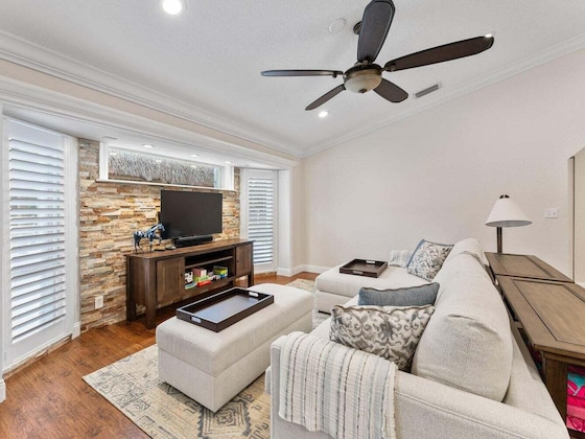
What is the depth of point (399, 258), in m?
3.824
